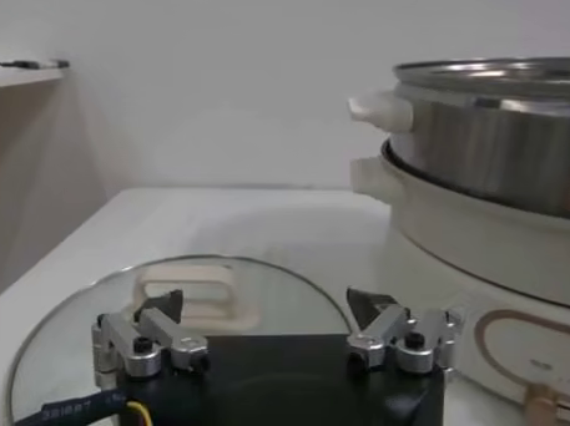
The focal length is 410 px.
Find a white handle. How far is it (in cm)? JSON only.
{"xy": [378, 108], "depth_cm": 31.2}
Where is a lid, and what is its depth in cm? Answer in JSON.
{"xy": [275, 304], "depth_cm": 39.9}
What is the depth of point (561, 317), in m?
0.245
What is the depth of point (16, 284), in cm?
44.6
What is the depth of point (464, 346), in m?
0.290
